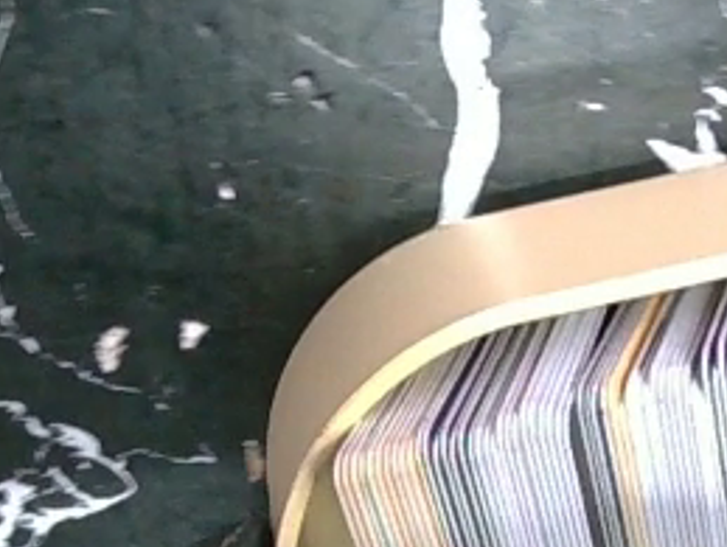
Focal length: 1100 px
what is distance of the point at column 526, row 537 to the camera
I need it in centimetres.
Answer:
~13.3 cm.
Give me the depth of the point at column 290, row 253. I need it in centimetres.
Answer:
~16.9 cm.
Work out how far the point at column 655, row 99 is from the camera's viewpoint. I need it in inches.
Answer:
~6.6 in.
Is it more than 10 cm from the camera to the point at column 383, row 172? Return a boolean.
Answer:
True
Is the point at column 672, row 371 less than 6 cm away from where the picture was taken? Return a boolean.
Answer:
False
